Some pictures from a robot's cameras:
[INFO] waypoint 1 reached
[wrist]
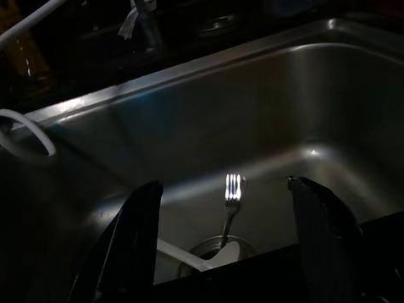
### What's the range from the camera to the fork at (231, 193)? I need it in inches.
19.7

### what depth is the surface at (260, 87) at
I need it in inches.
18.7

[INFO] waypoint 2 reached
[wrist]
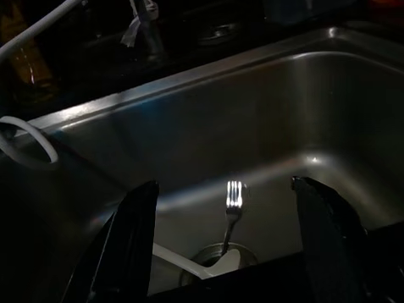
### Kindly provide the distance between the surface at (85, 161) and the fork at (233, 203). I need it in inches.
9.0

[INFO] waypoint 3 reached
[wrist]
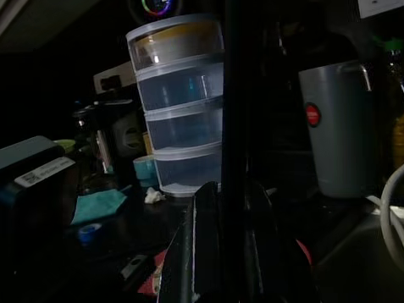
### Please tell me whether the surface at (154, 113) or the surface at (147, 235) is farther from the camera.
surface at (154, 113)

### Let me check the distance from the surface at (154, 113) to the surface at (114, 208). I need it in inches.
9.2

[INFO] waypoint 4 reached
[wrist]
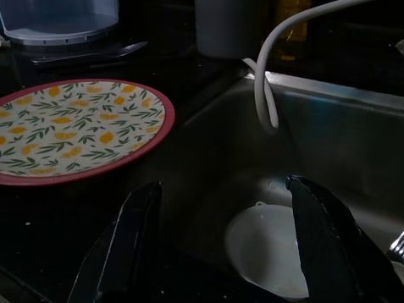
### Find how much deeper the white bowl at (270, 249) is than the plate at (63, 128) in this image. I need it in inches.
5.9

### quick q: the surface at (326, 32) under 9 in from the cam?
No

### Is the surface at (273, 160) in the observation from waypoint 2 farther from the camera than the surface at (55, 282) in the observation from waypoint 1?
Yes

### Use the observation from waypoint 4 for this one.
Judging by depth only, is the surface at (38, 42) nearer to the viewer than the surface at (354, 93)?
No

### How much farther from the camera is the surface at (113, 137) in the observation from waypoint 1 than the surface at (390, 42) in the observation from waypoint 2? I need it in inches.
4.5

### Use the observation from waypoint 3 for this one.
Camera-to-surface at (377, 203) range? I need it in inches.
22.2

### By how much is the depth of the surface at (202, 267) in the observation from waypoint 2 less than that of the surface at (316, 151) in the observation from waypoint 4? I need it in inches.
3.2

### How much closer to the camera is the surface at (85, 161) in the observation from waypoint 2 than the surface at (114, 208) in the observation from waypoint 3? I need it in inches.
10.6

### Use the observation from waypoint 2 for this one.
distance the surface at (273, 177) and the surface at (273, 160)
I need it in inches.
1.1

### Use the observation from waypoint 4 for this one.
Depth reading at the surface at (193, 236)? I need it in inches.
19.2

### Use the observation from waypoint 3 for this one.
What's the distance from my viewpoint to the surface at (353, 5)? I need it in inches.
23.9

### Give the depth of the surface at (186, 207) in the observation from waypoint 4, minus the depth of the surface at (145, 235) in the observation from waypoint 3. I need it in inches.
-5.2

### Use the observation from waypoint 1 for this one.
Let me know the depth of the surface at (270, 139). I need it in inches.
20.1

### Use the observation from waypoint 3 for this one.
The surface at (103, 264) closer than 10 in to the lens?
No

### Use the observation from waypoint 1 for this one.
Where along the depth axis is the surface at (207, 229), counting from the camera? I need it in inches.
19.1

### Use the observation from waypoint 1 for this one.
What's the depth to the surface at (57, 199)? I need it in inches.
19.3

